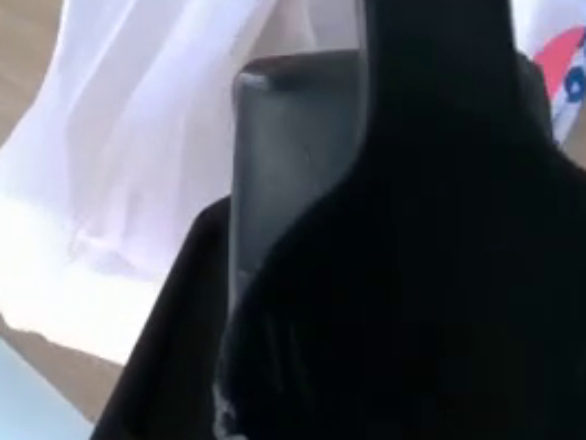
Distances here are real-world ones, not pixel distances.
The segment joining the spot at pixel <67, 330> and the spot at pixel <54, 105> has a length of 9 centimetres.
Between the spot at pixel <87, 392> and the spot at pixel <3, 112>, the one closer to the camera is the spot at pixel <87, 392>.
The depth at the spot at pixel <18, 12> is 43 centimetres.
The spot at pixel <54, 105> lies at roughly 29 centimetres from the camera.
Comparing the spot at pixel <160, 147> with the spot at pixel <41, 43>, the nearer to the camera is the spot at pixel <160, 147>.
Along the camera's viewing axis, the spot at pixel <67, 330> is 26 centimetres out.
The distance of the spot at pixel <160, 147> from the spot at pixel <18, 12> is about 19 centimetres.
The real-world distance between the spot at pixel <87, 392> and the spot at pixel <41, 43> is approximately 20 centimetres.
